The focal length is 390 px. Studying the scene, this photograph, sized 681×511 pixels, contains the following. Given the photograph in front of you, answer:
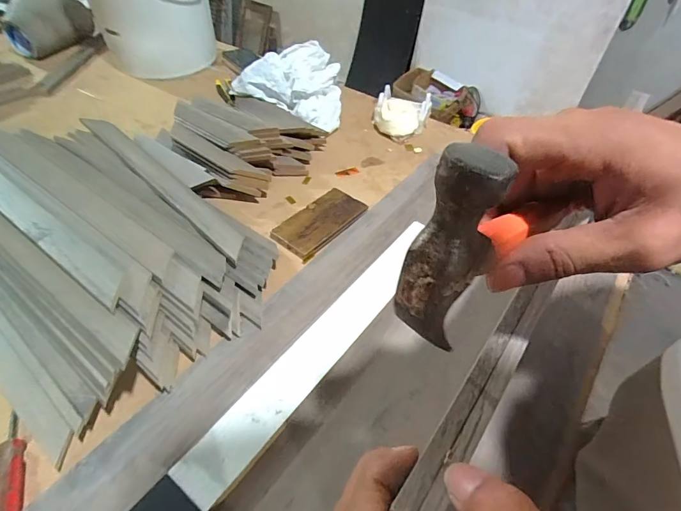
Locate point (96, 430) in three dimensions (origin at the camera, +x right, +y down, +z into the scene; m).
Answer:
(-0.252, 0.181, 0.407)

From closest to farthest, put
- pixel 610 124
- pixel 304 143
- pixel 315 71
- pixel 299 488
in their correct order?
pixel 610 124
pixel 299 488
pixel 304 143
pixel 315 71

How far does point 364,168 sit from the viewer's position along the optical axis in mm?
755

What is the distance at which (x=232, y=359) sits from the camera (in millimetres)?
462

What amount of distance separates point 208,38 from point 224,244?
74.2cm

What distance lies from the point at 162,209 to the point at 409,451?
541 mm

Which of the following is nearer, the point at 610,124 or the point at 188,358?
the point at 610,124

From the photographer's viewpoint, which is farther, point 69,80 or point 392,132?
point 69,80

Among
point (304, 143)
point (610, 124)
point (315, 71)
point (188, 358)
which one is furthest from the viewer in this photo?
point (315, 71)

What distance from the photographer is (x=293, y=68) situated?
848mm

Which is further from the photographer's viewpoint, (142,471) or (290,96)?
(290,96)

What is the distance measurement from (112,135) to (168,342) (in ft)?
1.668

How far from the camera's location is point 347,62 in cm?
256.0

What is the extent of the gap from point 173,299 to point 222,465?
0.189m

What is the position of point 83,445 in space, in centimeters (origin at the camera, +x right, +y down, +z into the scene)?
(-25.8, 19.1, 39.6)

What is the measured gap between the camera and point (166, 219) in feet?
1.900

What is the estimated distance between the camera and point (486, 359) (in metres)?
0.212

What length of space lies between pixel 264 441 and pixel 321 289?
21.1cm

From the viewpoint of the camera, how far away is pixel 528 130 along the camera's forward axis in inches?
6.10

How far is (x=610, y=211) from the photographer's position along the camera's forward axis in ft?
0.544

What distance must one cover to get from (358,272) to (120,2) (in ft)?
2.712

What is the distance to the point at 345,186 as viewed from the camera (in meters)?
0.697

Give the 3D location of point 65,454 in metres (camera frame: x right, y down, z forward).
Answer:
(-0.265, 0.192, 0.380)
